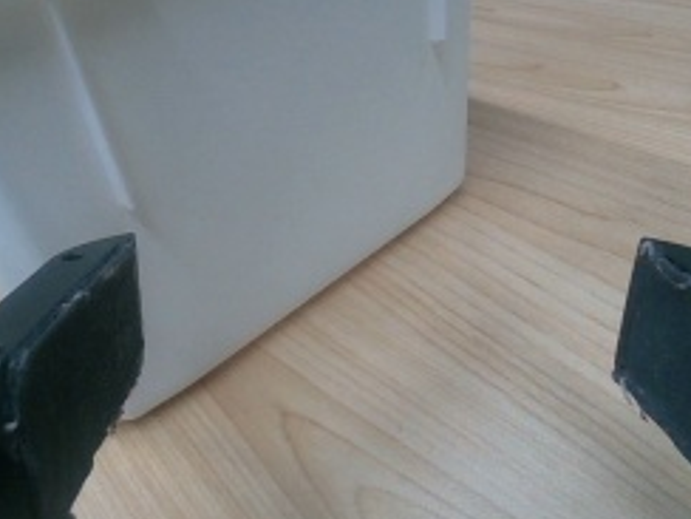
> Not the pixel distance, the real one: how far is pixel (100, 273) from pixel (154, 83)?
5.9 cm
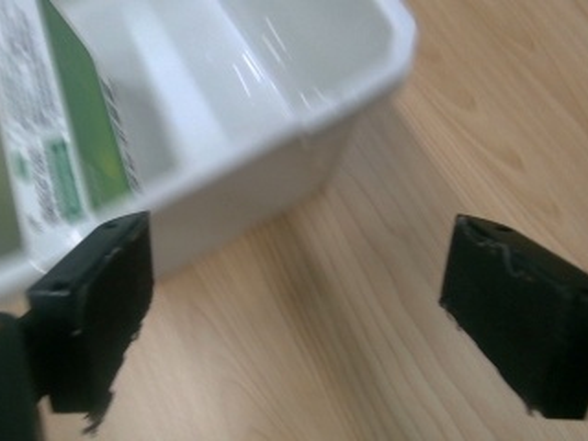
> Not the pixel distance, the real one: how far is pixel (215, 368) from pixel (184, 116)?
16.4 cm
